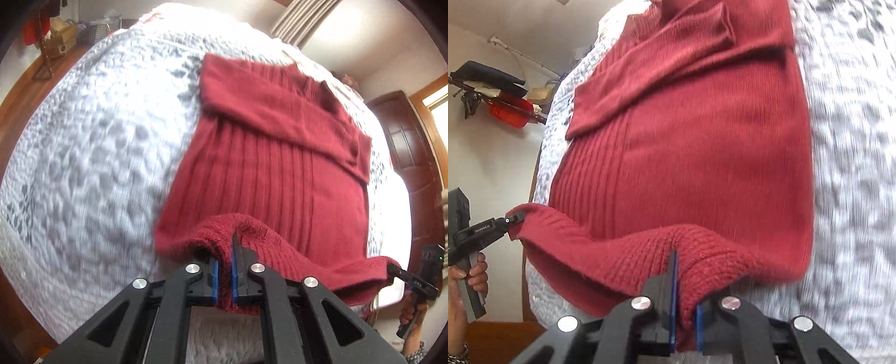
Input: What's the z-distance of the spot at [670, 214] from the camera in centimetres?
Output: 24.8
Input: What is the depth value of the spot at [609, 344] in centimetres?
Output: 5.6
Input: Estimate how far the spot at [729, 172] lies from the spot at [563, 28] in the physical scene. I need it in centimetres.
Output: 249.9
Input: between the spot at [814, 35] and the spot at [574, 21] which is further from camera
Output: spot at [574, 21]
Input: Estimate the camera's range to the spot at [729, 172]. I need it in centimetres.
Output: 22.1
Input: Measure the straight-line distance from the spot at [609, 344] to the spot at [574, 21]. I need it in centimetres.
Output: 251.3
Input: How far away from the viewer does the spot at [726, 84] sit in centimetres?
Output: 25.4
